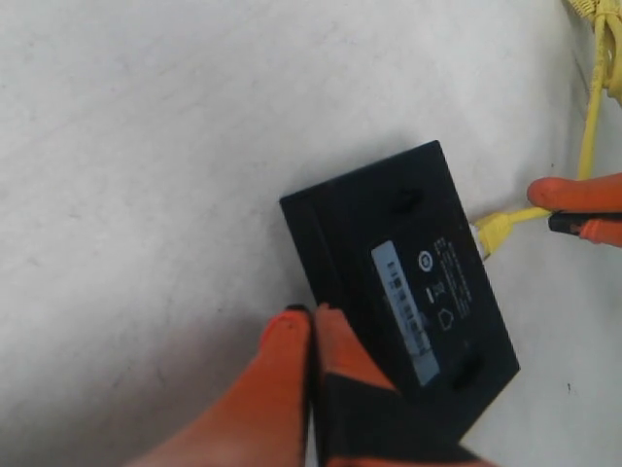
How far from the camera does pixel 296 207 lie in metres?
0.14

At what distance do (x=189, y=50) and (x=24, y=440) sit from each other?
0.10m

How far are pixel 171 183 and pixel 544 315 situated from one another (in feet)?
0.59

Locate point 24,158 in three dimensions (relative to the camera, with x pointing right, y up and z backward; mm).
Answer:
(-60, 11, -102)

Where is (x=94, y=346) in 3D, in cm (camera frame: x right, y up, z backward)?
(-4.6, -2.9, -10.3)

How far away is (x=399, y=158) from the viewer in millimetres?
141

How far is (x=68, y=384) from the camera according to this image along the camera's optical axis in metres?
0.10

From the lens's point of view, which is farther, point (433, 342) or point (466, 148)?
point (466, 148)

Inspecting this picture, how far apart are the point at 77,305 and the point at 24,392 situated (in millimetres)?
19

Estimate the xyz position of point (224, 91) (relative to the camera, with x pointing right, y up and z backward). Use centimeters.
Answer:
(-2.4, 3.3, -13.4)

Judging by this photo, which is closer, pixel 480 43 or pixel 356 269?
pixel 356 269

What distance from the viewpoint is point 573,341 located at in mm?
231

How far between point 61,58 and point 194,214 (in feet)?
0.15

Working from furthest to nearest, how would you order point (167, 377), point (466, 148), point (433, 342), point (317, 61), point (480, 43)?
point (480, 43) > point (466, 148) > point (317, 61) > point (433, 342) > point (167, 377)

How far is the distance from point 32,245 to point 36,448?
40mm

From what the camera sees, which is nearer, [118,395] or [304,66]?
[118,395]

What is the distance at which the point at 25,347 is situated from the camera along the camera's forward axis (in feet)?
0.31

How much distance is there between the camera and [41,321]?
0.10 m

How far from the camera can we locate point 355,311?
13.0 cm

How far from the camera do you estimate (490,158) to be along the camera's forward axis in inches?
8.38

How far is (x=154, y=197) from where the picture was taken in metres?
0.12

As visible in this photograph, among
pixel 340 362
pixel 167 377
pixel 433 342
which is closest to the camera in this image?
pixel 340 362

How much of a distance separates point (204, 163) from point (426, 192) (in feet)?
0.22
